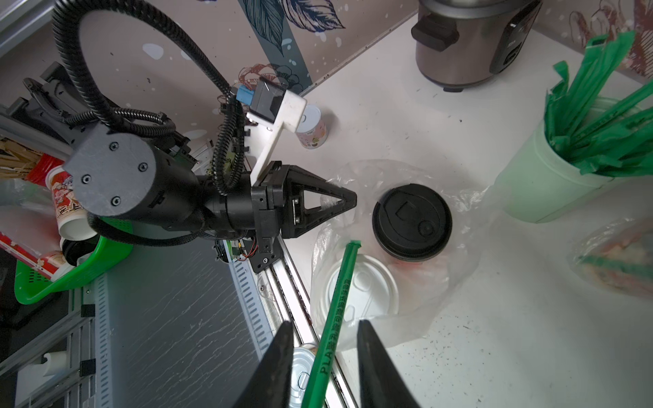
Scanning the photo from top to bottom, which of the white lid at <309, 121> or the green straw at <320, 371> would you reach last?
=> the green straw
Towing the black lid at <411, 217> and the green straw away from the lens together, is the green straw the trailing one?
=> yes
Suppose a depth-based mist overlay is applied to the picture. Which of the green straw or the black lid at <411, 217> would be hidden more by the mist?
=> the black lid
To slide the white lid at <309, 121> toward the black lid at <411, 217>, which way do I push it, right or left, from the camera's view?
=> right
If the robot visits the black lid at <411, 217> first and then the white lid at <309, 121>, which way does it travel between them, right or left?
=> left
